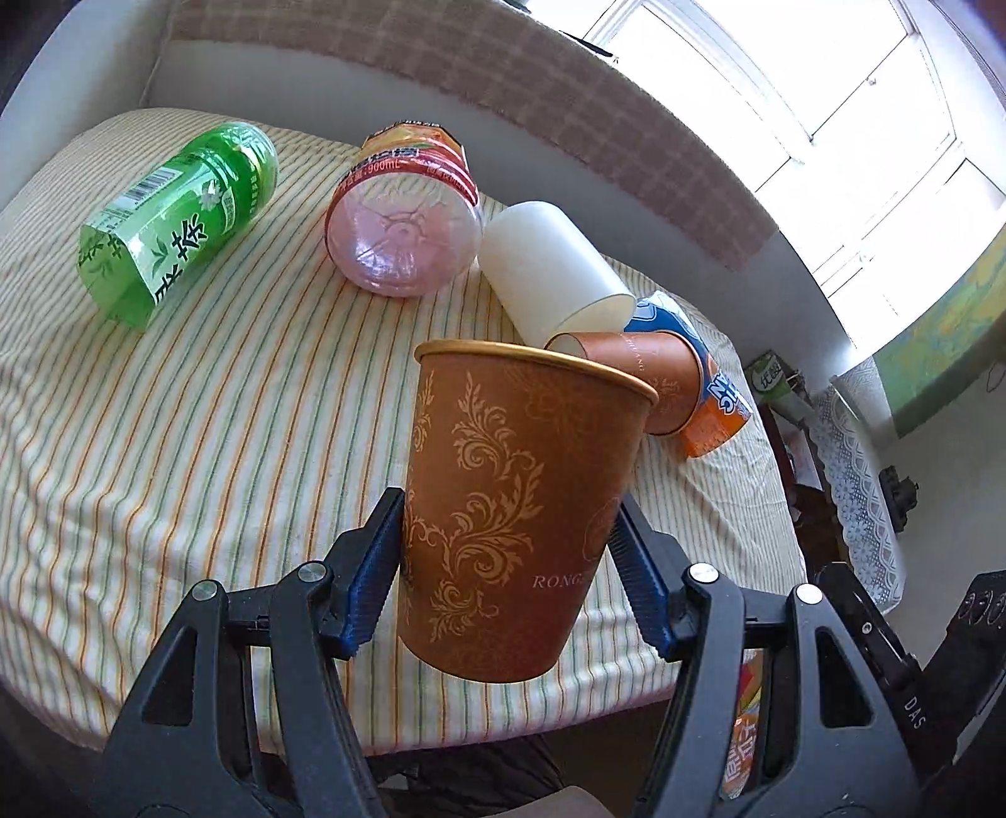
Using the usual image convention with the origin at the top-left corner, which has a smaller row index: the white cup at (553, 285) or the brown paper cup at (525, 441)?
the white cup

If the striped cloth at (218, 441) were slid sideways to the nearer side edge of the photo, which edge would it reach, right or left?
left

